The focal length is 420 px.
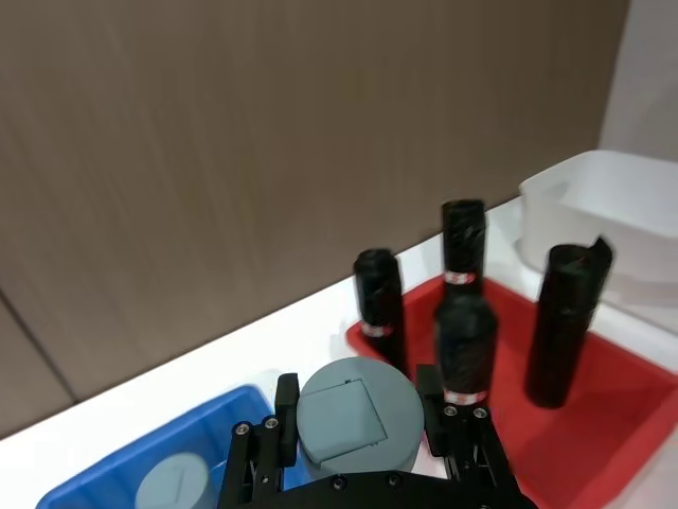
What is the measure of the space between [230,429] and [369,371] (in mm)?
257

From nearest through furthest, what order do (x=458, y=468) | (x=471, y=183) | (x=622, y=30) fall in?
(x=458, y=468) → (x=471, y=183) → (x=622, y=30)

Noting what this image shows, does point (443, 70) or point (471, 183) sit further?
point (471, 183)

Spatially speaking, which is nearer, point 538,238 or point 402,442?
point 402,442

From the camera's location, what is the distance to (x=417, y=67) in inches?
21.52

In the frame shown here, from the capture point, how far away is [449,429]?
0.153m

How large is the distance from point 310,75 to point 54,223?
30.6 centimetres

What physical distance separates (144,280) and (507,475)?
0.428 meters

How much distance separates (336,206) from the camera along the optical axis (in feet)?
1.860

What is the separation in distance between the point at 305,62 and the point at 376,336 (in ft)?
1.014

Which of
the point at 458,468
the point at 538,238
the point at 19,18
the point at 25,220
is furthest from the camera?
the point at 538,238

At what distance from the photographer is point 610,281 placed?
487 mm

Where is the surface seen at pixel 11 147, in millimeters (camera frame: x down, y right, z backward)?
(-86, -284, -356)

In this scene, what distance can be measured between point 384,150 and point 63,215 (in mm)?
384

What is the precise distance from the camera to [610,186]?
62.4 centimetres

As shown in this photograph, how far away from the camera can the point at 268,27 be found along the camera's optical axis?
42.9cm

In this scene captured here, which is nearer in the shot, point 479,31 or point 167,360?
point 167,360

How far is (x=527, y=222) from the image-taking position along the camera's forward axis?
0.557 meters

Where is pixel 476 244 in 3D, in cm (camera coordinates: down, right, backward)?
(-0.4, 13.6, -42.1)

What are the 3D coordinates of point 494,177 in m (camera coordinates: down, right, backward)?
(-0.123, 0.267, -0.725)

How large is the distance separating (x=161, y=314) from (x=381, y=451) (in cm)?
40.6

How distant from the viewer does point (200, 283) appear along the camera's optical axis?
0.503 meters

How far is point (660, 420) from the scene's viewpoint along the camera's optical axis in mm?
302
